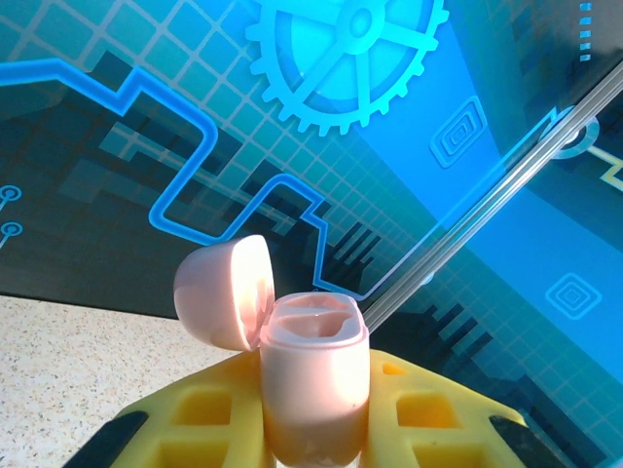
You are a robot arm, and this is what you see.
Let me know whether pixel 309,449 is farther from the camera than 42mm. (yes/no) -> Yes
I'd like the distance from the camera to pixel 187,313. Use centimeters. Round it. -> ~7cm
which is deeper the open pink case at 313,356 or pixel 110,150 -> Pixel 110,150
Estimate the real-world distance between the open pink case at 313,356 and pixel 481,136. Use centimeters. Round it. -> ~78cm
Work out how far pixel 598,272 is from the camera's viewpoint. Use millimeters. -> ~748mm
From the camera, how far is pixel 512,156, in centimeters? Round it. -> ~85cm
